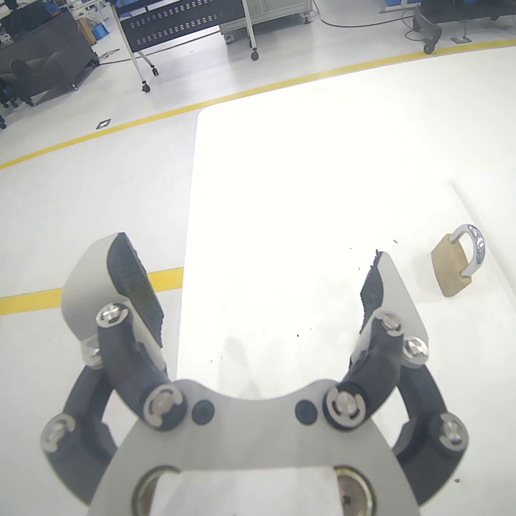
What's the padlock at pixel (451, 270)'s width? It measures about 4.9 cm.
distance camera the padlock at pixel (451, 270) Roughly 20.6 cm.
